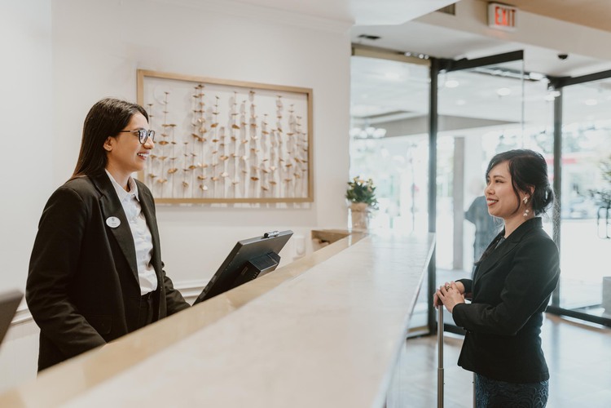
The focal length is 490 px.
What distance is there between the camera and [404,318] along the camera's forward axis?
1069 millimetres

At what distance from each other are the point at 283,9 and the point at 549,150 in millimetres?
4158

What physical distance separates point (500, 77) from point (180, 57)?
10.9 ft

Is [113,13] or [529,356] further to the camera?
[113,13]

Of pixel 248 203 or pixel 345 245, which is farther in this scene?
pixel 248 203

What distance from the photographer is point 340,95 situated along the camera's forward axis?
3848 mm

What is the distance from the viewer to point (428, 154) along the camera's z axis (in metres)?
5.19

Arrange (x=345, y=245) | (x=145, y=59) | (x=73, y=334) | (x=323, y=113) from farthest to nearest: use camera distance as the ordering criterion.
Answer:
(x=323, y=113)
(x=145, y=59)
(x=345, y=245)
(x=73, y=334)

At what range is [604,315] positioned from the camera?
556 cm

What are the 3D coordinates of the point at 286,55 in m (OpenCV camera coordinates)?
(-0.14, -1.10, 3.62)

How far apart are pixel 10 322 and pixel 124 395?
0.54 meters

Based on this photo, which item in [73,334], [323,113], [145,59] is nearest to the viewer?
[73,334]

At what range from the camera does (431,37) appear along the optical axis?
173 inches

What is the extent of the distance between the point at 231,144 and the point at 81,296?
1991 mm

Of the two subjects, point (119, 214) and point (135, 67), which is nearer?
point (119, 214)

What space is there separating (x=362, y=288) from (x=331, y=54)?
9.13ft

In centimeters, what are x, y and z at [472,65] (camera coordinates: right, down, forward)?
(165, -137, 488)

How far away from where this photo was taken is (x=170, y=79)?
10.4 ft

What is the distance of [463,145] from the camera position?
16.8 ft

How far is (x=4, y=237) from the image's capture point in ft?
7.75

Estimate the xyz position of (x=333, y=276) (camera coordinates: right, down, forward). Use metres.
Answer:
(0.09, 0.23, 1.57)

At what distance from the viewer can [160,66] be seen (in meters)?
3.16

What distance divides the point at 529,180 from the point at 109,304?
1496mm
